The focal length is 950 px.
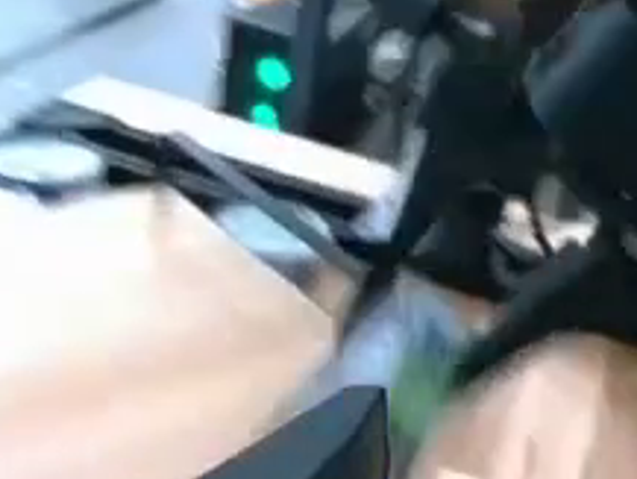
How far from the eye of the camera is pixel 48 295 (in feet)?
1.408

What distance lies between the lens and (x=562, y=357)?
2.308 feet

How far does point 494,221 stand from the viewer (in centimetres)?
75.2

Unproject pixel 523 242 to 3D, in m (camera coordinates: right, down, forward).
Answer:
(0.172, 0.002, 0.784)

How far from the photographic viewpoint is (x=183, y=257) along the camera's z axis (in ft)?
1.523

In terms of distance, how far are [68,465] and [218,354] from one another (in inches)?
3.15

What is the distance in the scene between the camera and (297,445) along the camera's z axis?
0.089 metres

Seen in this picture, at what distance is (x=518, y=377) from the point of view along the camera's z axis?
26.53 inches

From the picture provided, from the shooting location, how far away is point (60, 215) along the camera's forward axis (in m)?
0.481

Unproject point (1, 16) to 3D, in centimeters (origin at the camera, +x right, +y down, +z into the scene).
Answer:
(-106.7, -77.5, 366.2)

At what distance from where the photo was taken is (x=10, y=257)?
44.9 cm

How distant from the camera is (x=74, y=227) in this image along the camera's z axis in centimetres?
47.4

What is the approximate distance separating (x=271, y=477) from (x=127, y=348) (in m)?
0.334

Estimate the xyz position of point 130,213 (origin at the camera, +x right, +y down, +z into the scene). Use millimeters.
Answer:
(-86, -12, 491)
